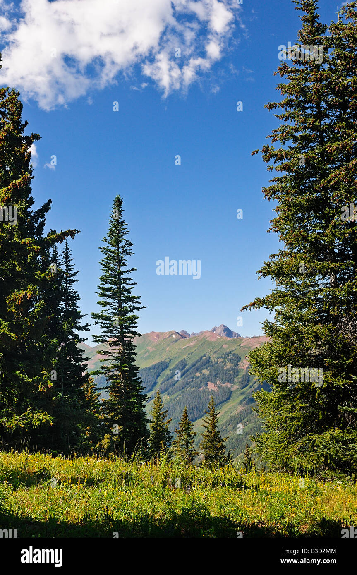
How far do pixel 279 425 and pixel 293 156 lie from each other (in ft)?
29.7

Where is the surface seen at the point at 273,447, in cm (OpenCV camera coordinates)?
(304, 512, 1005)

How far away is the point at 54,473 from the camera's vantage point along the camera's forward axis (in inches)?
274

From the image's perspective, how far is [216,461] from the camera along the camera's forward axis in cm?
872

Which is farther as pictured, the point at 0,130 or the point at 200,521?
the point at 0,130

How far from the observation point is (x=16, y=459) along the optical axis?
25.0ft

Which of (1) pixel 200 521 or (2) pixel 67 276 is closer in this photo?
(1) pixel 200 521

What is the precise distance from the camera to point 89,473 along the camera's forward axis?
7.03 meters

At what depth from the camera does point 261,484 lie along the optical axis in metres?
7.38

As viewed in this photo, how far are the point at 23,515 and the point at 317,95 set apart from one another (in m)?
13.9

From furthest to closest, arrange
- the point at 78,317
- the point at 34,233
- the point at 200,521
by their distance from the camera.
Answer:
1. the point at 78,317
2. the point at 34,233
3. the point at 200,521

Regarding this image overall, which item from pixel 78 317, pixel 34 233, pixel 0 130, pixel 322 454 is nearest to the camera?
pixel 322 454

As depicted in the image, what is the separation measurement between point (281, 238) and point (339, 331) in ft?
12.0

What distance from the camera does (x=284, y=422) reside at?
390 inches

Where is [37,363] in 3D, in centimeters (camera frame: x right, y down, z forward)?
(-703, 377, 1562)

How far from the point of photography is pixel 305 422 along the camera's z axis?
9680 millimetres

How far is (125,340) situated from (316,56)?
75.3ft

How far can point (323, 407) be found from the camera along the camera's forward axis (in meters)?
9.48

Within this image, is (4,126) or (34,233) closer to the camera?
(4,126)

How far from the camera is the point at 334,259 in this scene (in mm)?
10406

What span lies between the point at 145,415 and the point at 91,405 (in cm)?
636

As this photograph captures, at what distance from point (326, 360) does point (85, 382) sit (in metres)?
20.3

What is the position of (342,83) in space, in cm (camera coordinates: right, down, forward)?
(532, -663, 1021)
